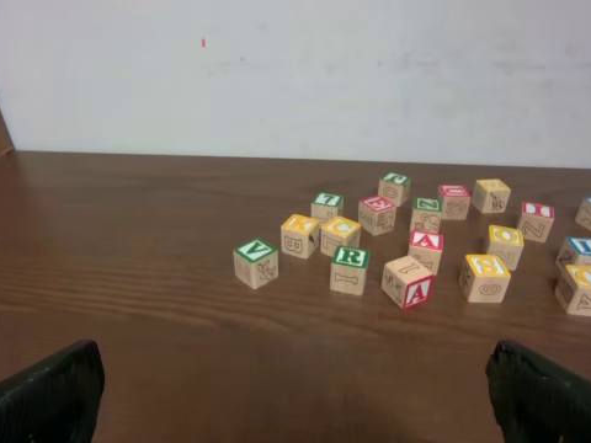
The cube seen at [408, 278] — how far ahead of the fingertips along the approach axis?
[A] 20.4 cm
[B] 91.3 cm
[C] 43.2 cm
[A] 20.4 cm
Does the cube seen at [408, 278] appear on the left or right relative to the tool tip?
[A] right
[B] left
[A] right
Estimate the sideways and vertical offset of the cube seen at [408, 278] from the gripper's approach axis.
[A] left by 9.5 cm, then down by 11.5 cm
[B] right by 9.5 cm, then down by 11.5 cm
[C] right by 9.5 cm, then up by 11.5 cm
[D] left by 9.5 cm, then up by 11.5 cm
[B] right by 9.5 cm, then down by 11.5 cm
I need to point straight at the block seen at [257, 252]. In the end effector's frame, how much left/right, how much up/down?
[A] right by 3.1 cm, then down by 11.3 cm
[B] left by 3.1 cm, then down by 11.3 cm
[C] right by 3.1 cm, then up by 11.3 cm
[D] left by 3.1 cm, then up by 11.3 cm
[B] left by 3.1 cm, then down by 11.3 cm
